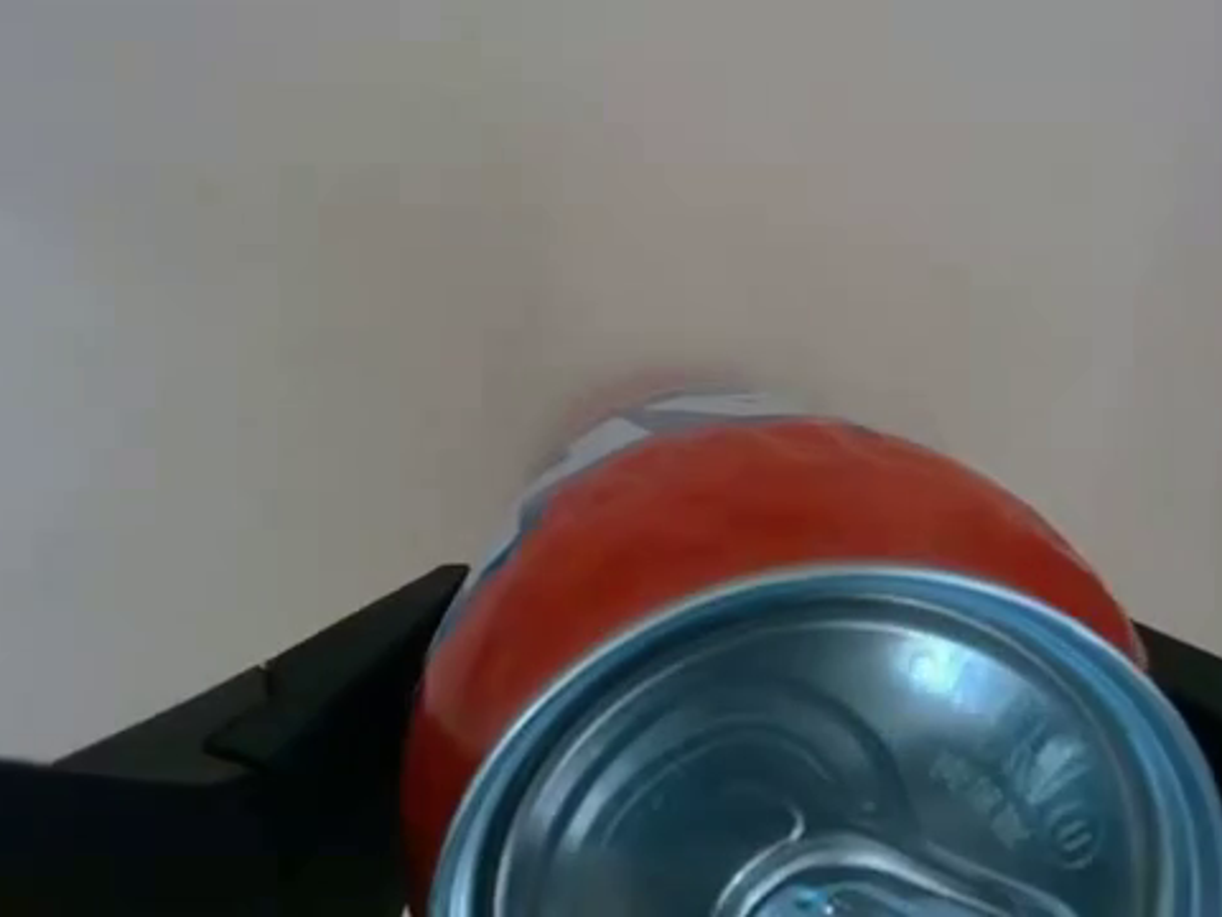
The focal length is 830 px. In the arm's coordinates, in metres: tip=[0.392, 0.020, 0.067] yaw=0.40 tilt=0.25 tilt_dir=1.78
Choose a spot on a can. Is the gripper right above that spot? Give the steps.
Can: at (793, 704)
Going straight down, the gripper lands at: (733, 601)
Error right in the picture ≈ -0.002 m
Error up in the picture ≈ 0.004 m
Picture right, in the arm's axes = (cos(yaw), sin(yaw)) = (cos(0.40), sin(0.40)) = (0.921, 0.389)
Picture up, in the arm's axes = (-sin(yaw), cos(yaw)) = (-0.389, 0.921)
Move = error right × picture right + error up × picture up = -0.002 × (0.921, 0.389) + 0.004 × (-0.389, 0.921) = (-0.003, 0.003) m
New position = tip + move = (0.392, 0.020) + (-0.003, 0.003) = (0.389, 0.023) m
Distance to move = √((-0.003)² + 0.003²) = 0.004 m
Lined up (within 0.02 m)? 0.004 < 0.02, so yes
